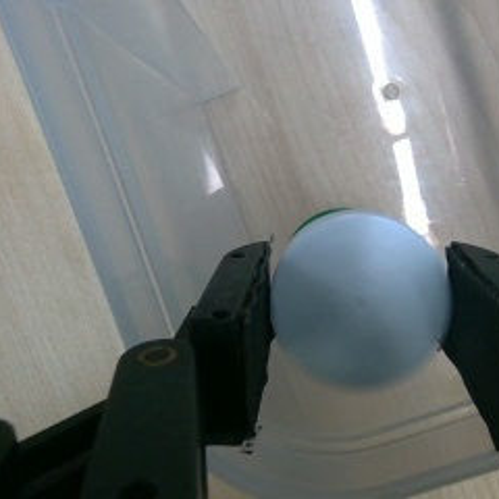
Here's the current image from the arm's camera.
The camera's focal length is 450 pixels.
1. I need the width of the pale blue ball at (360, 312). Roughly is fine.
0.04 m
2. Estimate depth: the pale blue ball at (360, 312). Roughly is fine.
0.09 m
